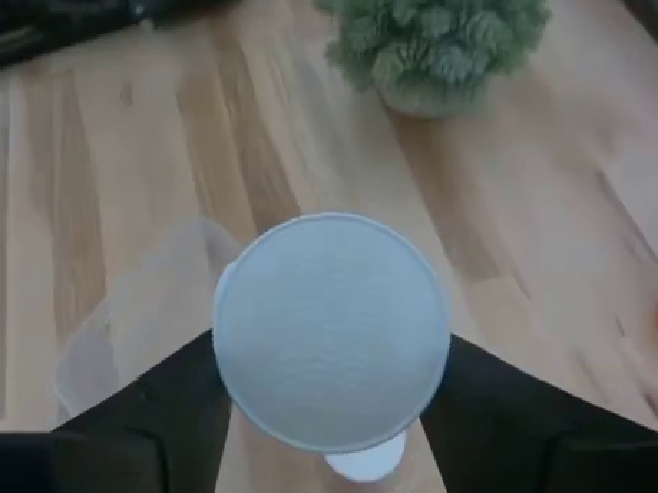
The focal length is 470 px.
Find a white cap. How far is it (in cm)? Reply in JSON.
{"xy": [331, 337], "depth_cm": 8.5}
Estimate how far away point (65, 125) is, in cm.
45.9
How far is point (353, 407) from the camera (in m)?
0.084
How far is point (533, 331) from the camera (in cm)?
31.0
